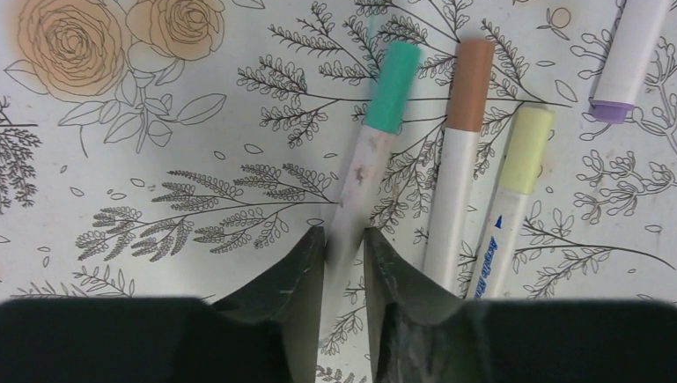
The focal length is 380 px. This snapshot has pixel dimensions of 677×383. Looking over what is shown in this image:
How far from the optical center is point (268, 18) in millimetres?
133

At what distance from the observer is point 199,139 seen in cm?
14.4

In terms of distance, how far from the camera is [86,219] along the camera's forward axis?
0.153 m

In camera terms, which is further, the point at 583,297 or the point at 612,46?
the point at 583,297

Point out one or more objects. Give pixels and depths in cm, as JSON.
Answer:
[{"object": "pale-green-capped pen", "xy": [528, 150], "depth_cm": 13.5}, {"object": "purple-ended pen", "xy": [629, 53], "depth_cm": 12.7}, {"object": "teal-capped pen", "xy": [393, 89], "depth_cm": 13.1}, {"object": "brown-capped pen", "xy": [472, 74], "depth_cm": 12.9}]

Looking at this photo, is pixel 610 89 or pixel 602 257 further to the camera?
pixel 602 257

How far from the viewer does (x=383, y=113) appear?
0.436 ft

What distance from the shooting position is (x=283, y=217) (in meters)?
0.151

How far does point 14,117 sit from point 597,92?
0.706ft

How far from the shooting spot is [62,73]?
0.139 meters

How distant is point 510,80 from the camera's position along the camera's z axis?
0.449ft

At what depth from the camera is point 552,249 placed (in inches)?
6.05

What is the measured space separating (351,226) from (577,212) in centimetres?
9.0

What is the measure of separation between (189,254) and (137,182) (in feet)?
0.114

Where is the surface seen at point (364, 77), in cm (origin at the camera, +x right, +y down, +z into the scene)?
(0.9, -4.1, 13.8)

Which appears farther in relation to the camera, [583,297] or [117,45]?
[583,297]

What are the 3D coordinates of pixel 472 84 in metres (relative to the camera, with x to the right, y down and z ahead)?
(0.046, -0.037, 0.129)
